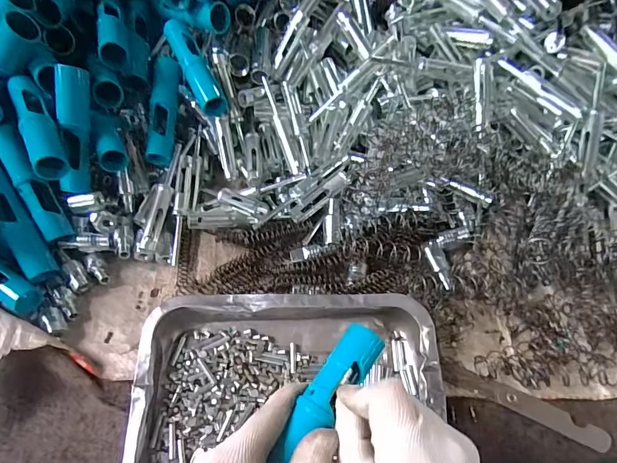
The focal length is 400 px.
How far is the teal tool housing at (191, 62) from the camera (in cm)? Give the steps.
Opposite edges: (170, 19), (219, 116)
True size ≈ 12.6 cm
Size in pixels = sqrt((219 - 170)^2 + (116 - 19)^2) = 109 px
Depth = focal length * true size / size in pixels = 400 * 12.6 / 109 = 46.2 cm
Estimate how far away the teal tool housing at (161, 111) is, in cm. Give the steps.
Opposite edges: (168, 55), (158, 167)
True size ≈ 12.9 cm
Size in pixels = sqrt((168 - 158)^2 + (167 - 55)^2) = 112 px
Depth = focal length * true size / size in pixels = 400 * 12.9 / 112 = 46.1 cm
